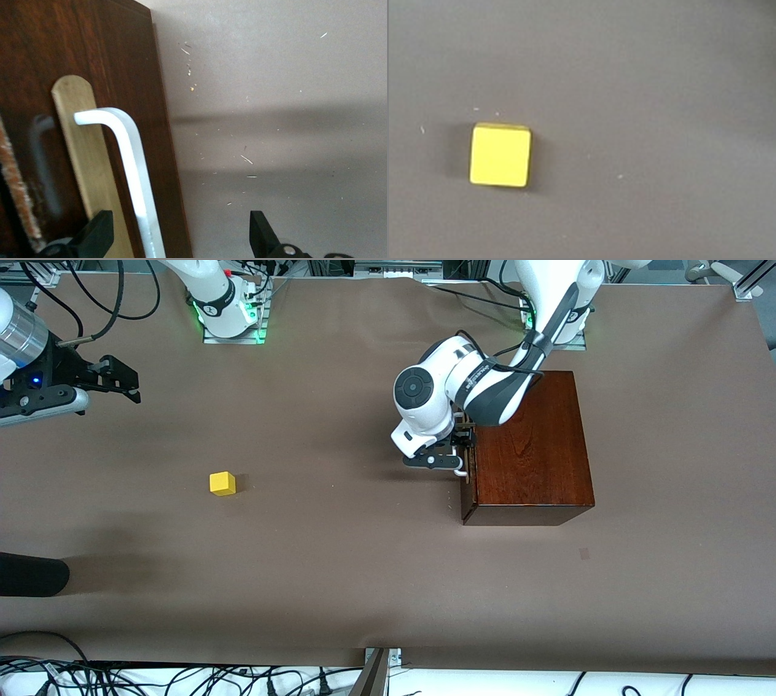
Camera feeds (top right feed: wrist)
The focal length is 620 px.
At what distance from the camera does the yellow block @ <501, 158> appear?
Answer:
Roughly 53.7 centimeters from the viewpoint.
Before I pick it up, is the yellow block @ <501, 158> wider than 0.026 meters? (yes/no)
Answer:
Yes
